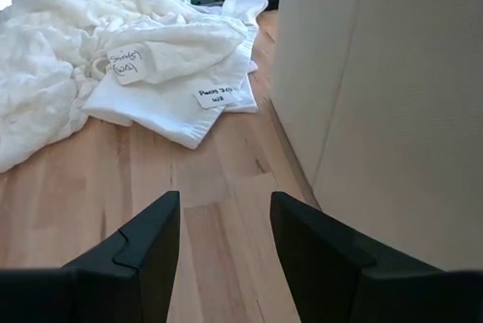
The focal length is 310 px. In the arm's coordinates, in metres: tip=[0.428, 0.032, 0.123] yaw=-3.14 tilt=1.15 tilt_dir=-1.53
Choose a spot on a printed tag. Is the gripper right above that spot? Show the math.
Printed tag: pixel (125, 57)
Spot straight below the gripper: below the picture
Error right in the picture: about -0.098 m
Error up in the picture: about 0.258 m
Picture right, in the arm's axes = (cos(yaw), sin(yaw)) = (cos(-3.14), sin(-3.14)) = (-1.000, -0.002)
Picture up, in the arm's axes = (-sin(yaw), cos(yaw)) = (0.002, -1.000)
Move = error right * picture right + error up * picture up = -0.098 * (-1.000, -0.002) + 0.258 * (0.002, -1.000) = (0.099, -0.258) m
Target = tip + move = (0.428, 0.032) + (0.099, -0.258) = (0.527, -0.226) m
Length of the move = sqrt(0.099^2 + (-0.258)^2) = 0.276 m
Lined up (within 0.02 m)? 0.276 >= 0.02, so no
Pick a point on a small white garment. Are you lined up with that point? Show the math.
Small white garment: pixel (155, 102)
Spot straight below the gripper: below the picture
Error right in the picture: about -0.064 m
Error up in the picture: about 0.209 m
Picture right, in the arm's axes = (cos(yaw), sin(yaw)) = (cos(-3.14), sin(-3.14)) = (-1.000, -0.002)
Picture up, in the arm's axes = (-sin(yaw), cos(yaw)) = (0.002, -1.000)
Move = error right * picture right + error up * picture up = -0.064 * (-1.000, -0.002) + 0.209 * (0.002, -1.000) = (0.064, -0.209) m
Target = tip + move = (0.428, 0.032) + (0.064, -0.209) = (0.492, -0.177) m
Length of the move = sqrt(0.064^2 + (-0.209)^2) = 0.219 m
Lined up (within 0.02 m)? 0.219 >= 0.02, so no
